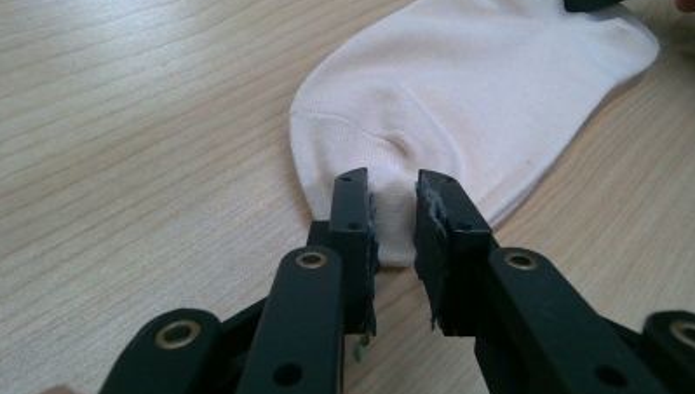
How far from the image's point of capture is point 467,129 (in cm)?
12.8

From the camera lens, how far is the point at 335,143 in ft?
0.342

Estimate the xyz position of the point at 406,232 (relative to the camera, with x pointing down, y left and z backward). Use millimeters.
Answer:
(9, -15, -97)

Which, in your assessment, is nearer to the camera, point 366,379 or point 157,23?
point 366,379

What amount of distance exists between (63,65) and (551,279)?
0.485 feet

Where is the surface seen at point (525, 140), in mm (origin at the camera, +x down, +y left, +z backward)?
(-20, -62, -131)

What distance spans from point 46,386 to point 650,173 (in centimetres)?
20.5

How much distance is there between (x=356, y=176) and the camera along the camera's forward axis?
0.311 ft

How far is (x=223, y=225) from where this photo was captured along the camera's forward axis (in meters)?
0.106

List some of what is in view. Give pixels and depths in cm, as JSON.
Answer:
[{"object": "sock", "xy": [472, 93], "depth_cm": 14.1}]

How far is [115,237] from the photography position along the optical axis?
9.9cm

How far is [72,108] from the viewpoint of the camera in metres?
0.114

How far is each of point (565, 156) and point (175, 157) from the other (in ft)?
0.457

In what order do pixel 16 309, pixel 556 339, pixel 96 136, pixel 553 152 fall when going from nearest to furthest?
1. pixel 556 339
2. pixel 16 309
3. pixel 96 136
4. pixel 553 152

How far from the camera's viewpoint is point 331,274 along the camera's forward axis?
2.67 inches

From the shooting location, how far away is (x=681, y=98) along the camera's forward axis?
178 millimetres

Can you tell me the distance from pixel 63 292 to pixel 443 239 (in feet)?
0.293

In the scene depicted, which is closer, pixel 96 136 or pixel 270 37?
pixel 96 136
